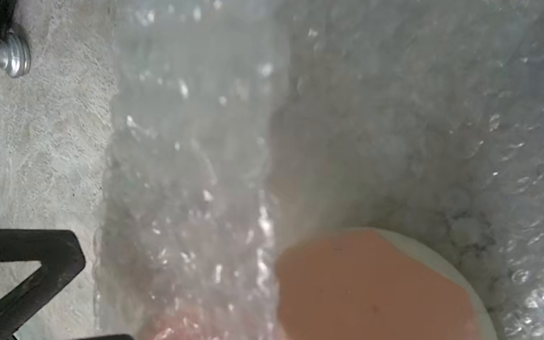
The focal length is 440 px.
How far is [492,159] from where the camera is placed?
155 mm

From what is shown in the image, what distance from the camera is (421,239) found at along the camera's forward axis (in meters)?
0.17

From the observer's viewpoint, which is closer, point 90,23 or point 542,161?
point 542,161

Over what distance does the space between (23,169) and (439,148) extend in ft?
1.06

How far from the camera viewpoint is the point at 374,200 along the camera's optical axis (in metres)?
0.18

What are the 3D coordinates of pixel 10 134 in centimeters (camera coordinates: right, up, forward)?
(-22.3, 2.8, 36.0)

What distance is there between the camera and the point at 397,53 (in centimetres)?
17.1

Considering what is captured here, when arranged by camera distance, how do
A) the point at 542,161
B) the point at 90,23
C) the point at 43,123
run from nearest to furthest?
the point at 542,161 < the point at 90,23 < the point at 43,123

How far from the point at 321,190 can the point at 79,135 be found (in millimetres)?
184

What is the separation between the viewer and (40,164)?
32.9 cm

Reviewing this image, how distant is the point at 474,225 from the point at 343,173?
0.166ft

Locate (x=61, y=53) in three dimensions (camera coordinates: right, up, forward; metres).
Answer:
(-0.141, 0.071, 0.295)

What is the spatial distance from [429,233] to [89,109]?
0.707ft

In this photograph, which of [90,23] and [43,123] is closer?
[90,23]

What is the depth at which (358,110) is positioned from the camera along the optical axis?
0.18 m

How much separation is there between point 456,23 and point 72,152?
24.4 cm

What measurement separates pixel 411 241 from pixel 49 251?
134 mm

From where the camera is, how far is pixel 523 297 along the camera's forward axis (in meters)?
0.15

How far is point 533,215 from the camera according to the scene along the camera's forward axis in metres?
0.15

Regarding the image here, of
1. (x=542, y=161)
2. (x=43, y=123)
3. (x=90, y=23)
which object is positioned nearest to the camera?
(x=542, y=161)

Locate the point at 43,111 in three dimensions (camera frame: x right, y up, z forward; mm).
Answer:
(-168, 39, 317)

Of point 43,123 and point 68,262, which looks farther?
point 43,123

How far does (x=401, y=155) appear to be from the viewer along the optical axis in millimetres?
171
